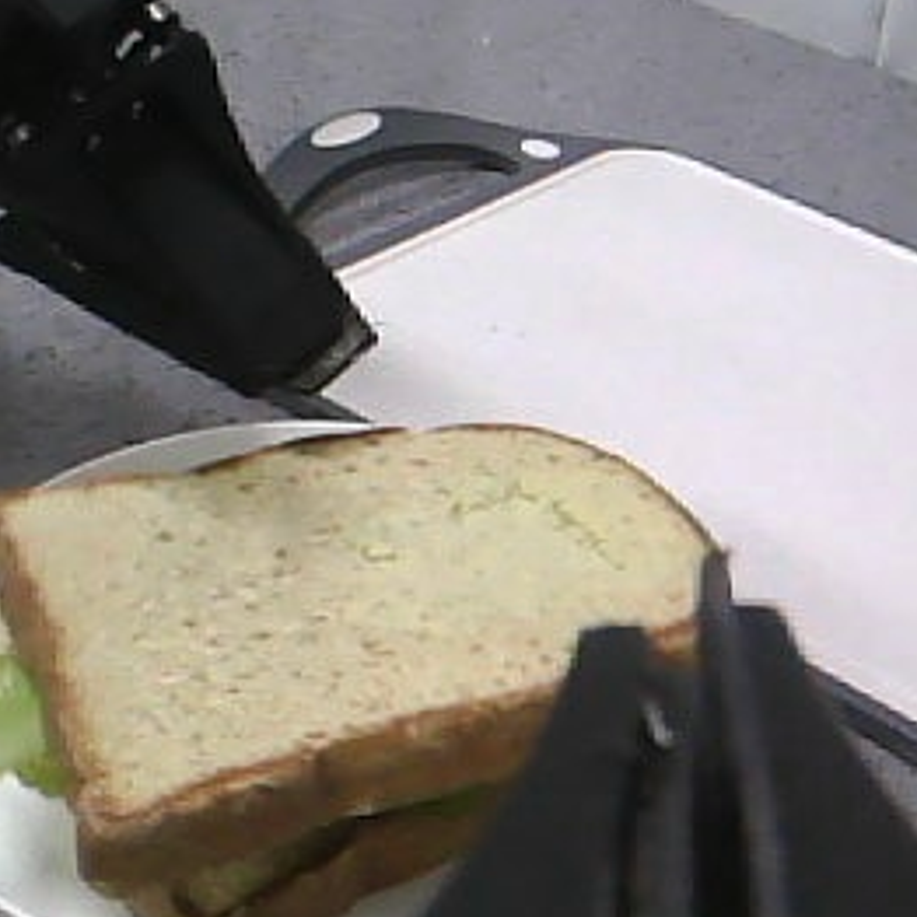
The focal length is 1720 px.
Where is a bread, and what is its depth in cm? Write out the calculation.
Location: (288, 649)
Endpoints: (58, 747), (709, 542)
Size in the image = √((709 - 58)² + (747 - 542)²) = 683 px
True size ≈ 13.8 cm
Depth = focal length · true size / size in the image = 1720 · 13.8 / 683 = 34.8 cm
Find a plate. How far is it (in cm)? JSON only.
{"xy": [1, 834], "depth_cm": 34.9}
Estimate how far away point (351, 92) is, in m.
0.728
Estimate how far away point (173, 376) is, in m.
0.521
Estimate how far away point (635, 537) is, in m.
0.378
